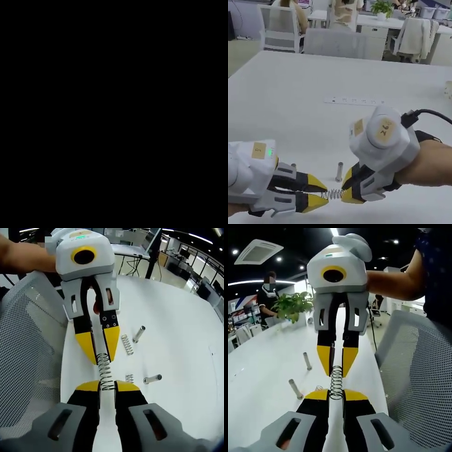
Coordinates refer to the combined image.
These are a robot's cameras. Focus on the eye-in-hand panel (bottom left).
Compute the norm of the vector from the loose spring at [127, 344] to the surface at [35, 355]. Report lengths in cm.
22.9

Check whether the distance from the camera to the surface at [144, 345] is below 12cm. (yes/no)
No

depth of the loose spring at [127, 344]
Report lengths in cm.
24.6

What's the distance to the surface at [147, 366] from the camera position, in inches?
8.9

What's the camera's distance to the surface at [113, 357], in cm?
12.9

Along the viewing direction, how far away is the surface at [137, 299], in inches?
13.9

